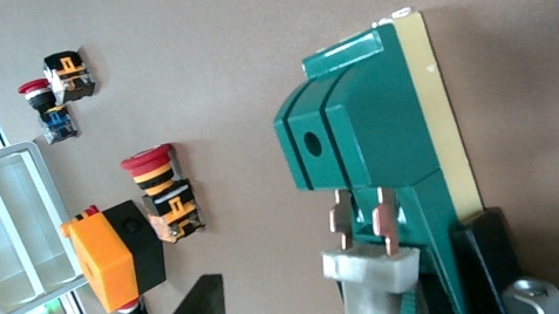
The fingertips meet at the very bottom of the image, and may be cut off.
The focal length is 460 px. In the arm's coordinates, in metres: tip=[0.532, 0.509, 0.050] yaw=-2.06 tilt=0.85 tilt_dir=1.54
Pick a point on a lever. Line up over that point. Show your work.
Lever: at (368, 281)
Where the gripper would land: (413, 231)
Offset right in the picture: about 0.019 m (measured parallel to the ground, though from here the point appears left of the landing spot)
Offset up in the picture: about 0.018 m (measured parallel to the ground, though from here the point appears below the landing spot)
Picture right, in the arm's axes = (cos(yaw), sin(yaw)) = (cos(-2.06), sin(-2.06)) = (-0.470, -0.883)
Picture up, in the arm's axes = (-sin(yaw), cos(yaw)) = (0.883, -0.470)
Move = offset right * picture right + offset up * picture up = 0.019 * (-0.470, -0.883) + 0.018 * (0.883, -0.470) = (0.007, -0.025) m
Goal = tip + move = (0.532, 0.509) + (0.007, -0.025) = (0.539, 0.484) m
Length of the move = sqrt(0.007^2 + (-0.025)^2) = 0.026 m
Lined up before the move (within 0.02 m)? 0.026 >= 0.02, so no
